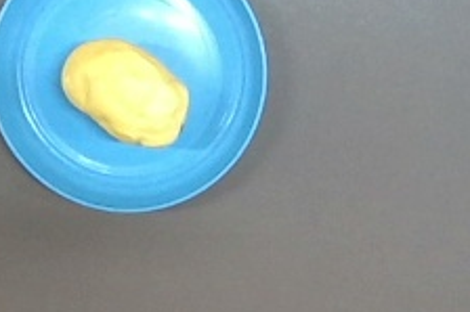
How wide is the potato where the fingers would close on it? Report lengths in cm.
5.8 cm
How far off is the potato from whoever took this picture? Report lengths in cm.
54.0 cm
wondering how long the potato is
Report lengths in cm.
9.1 cm
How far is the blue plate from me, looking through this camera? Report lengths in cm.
56.5 cm
